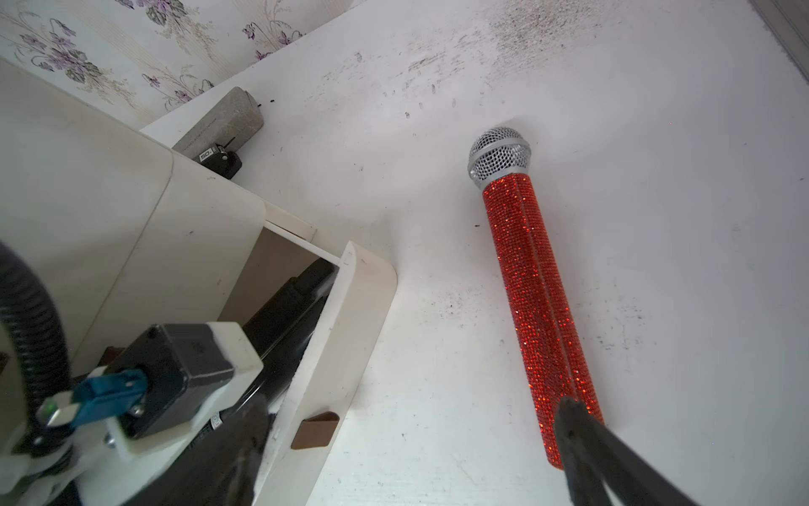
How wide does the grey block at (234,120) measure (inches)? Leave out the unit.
2.6
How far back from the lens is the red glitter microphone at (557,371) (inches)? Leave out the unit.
7.1
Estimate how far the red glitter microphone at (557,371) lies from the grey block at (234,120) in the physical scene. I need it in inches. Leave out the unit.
18.5
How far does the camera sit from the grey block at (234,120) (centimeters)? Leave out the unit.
39.7
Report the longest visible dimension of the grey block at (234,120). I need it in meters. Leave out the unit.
0.105
